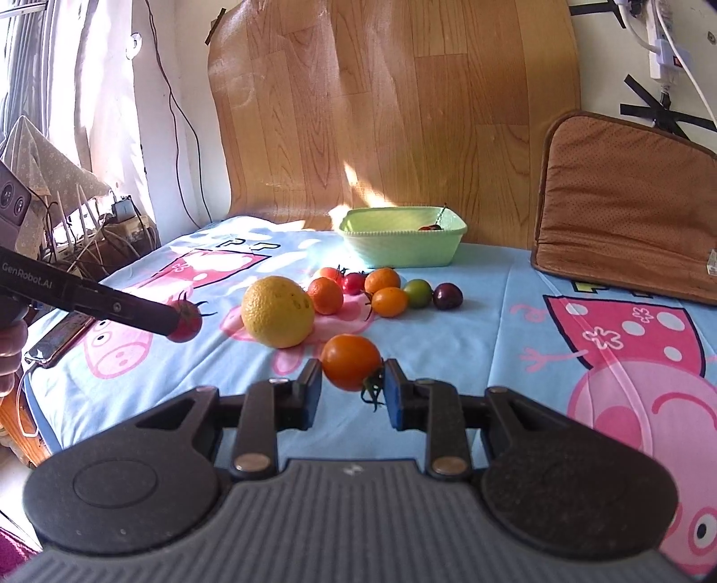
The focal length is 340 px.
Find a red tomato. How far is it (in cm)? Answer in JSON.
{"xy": [186, 321], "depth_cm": 18.5}
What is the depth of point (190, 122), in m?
0.749
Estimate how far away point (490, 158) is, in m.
0.489
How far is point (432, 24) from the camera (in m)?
0.408
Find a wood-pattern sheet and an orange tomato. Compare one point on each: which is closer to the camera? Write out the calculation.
Wood-pattern sheet: at (403, 103), depth ~ 50.0 cm
Orange tomato: at (351, 361), depth ~ 14.0 cm
Comparison: 14.0 < 50.0
Closer: orange tomato
